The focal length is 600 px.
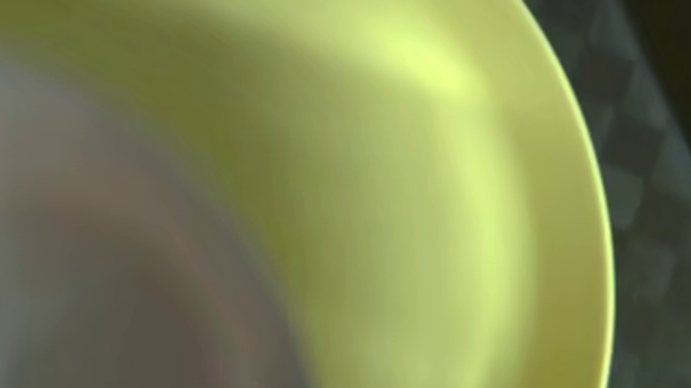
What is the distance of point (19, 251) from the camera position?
117mm

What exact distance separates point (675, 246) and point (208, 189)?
0.106 meters

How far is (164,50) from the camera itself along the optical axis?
0.126 m

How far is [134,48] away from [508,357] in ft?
0.338

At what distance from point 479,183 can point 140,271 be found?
73 millimetres

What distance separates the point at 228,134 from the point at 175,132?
1.1cm

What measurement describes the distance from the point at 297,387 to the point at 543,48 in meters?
0.083

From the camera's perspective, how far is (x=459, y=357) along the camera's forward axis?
0.127 meters

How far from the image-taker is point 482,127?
126mm

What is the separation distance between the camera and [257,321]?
0.405ft

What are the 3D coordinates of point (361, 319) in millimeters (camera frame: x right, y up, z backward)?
(3, -27, -127)

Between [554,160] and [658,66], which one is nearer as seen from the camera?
[554,160]

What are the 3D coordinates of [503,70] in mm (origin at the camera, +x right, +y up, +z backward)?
(31, 24, -122)

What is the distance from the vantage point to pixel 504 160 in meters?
0.126

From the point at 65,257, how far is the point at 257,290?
0.041m

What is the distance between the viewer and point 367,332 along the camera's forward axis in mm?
127

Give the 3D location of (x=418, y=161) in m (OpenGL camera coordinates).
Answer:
(0.015, 0.007, -0.129)

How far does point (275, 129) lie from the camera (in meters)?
0.127

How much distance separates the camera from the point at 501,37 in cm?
11.9

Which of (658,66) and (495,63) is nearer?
(495,63)
